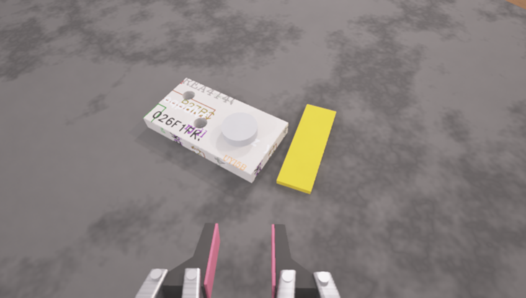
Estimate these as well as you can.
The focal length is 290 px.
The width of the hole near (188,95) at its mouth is 1.3 cm.
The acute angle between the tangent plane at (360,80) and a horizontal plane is 0 degrees.
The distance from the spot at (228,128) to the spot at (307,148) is 7.4 cm.
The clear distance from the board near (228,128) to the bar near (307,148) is 0.9 cm.
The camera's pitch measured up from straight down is 35 degrees.
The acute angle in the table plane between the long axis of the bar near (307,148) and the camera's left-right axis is 69 degrees.
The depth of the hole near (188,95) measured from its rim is 1.0 cm.
